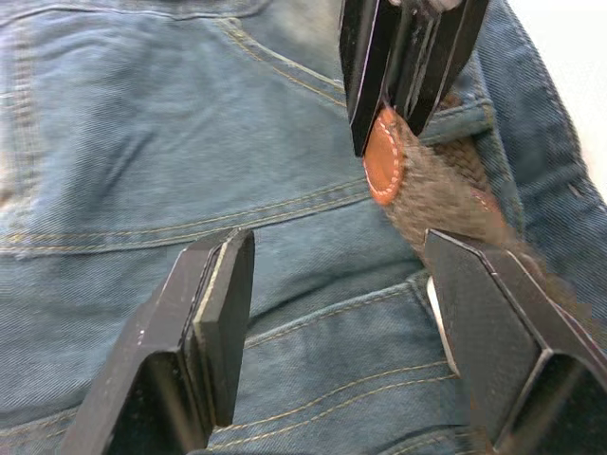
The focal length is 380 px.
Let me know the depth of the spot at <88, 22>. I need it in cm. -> Its depth is about 22.0 cm.
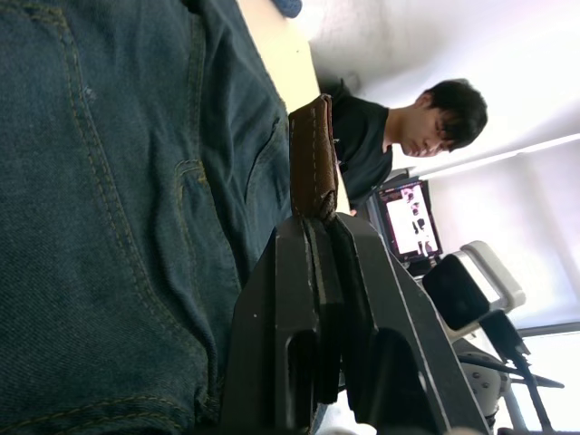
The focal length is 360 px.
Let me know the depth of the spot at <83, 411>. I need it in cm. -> Its depth is about 12.5 cm.
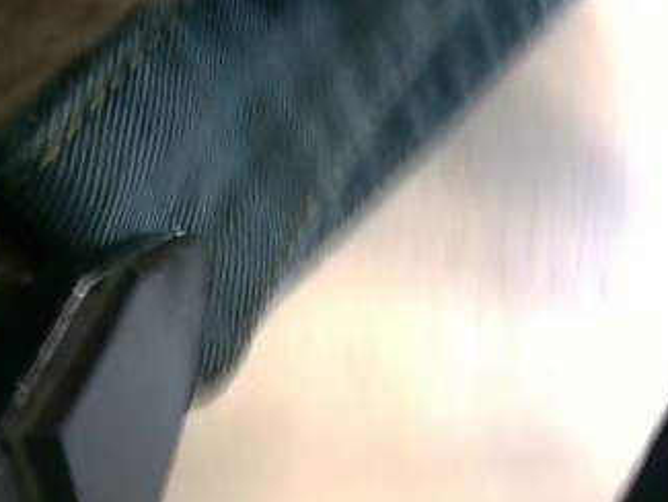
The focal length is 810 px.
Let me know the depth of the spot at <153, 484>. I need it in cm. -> Its depth is about 8.0 cm.
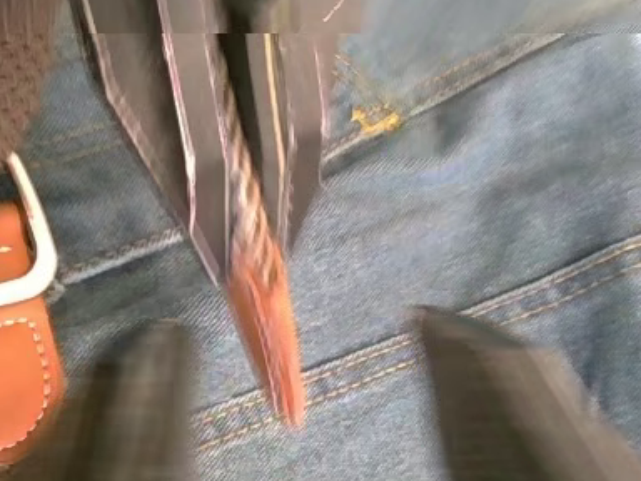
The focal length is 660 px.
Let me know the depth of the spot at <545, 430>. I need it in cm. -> Its depth is about 6.9 cm.
